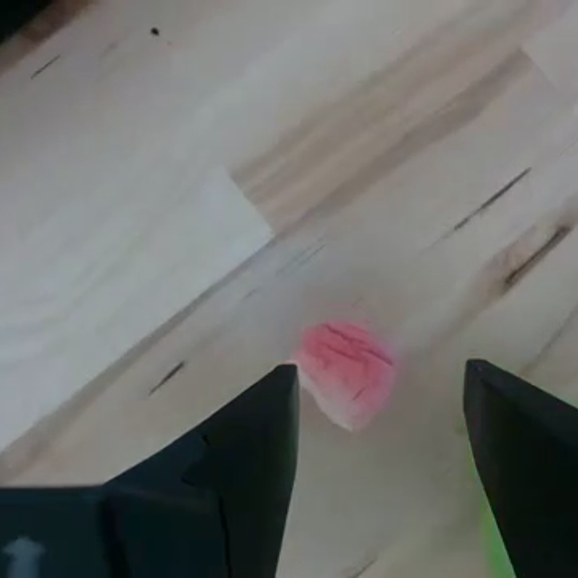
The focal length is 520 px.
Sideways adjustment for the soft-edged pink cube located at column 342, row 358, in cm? left 0.7
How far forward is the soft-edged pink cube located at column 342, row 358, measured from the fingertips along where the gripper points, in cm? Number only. 3.0
